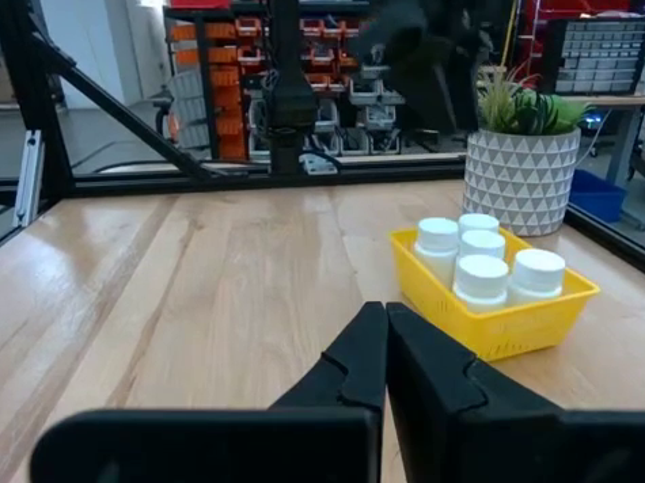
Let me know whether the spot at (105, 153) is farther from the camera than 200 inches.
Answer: no
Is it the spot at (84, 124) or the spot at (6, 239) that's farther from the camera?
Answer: the spot at (84, 124)
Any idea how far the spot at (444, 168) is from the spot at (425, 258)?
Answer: 16.4 inches
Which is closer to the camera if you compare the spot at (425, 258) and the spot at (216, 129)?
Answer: the spot at (425, 258)
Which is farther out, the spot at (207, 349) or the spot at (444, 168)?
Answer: the spot at (444, 168)
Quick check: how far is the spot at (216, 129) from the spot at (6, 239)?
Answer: 82.5 inches
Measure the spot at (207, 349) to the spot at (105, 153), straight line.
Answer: 135.6 inches
